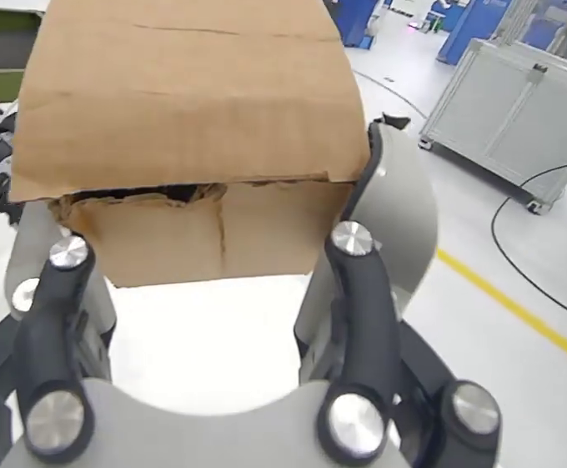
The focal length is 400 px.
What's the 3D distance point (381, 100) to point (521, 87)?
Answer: Roughly 121 centimetres
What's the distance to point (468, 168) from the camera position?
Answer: Roughly 309 centimetres
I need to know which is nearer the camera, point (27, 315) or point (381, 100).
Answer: Point (27, 315)
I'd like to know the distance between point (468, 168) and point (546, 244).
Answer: Roughly 78 centimetres
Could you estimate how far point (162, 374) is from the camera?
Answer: Roughly 50 centimetres
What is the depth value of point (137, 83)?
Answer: Roughly 9 centimetres
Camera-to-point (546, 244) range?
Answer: Roughly 256 centimetres
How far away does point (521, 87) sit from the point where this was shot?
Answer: Roughly 266 centimetres
